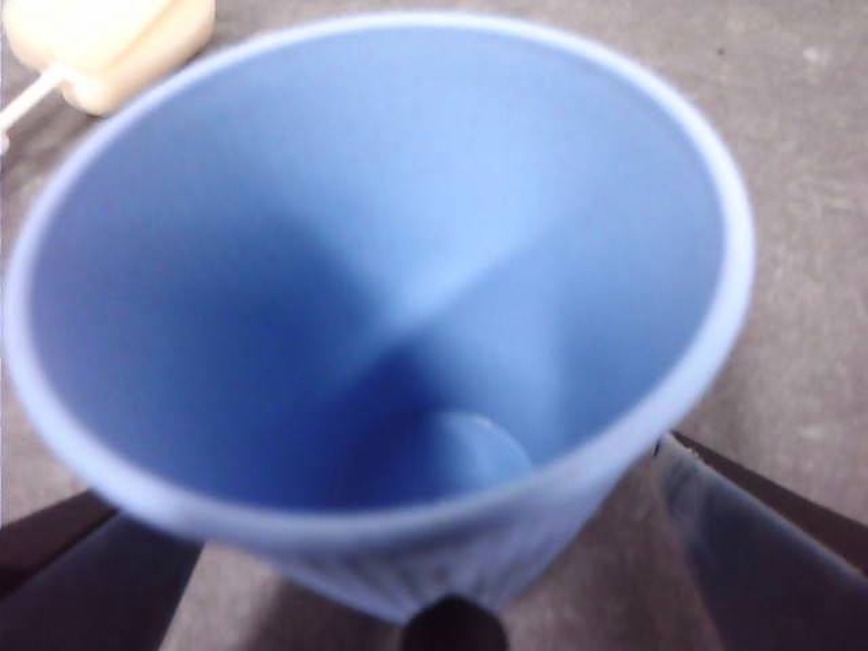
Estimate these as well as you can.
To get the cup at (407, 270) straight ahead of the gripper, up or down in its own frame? You'd move up.
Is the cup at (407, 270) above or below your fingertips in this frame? The cup at (407, 270) appears above the fingertips in the frame.
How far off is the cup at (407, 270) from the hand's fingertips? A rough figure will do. It's 4 cm.
